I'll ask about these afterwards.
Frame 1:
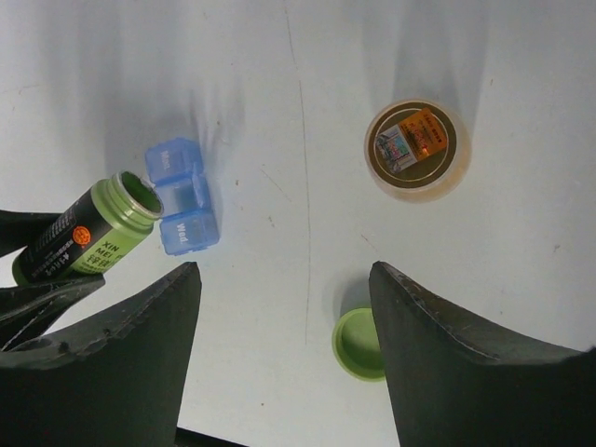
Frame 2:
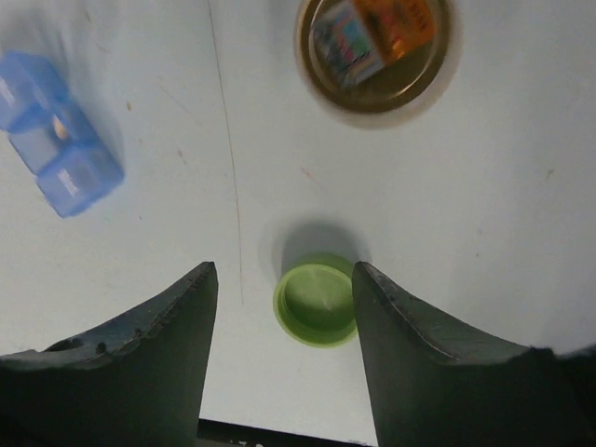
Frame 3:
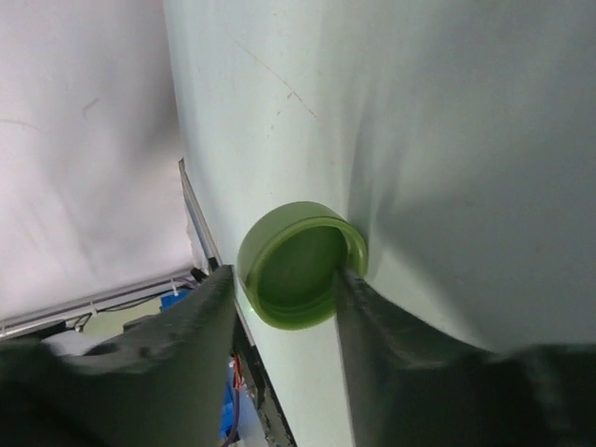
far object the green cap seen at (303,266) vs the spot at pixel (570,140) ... The green cap seen at (303,266).
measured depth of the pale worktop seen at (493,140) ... 9.3 cm.
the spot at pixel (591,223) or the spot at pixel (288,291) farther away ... The spot at pixel (288,291).
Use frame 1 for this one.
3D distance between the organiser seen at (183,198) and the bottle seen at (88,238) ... 7.8 cm.
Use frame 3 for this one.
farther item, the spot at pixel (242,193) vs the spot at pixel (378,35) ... The spot at pixel (242,193).
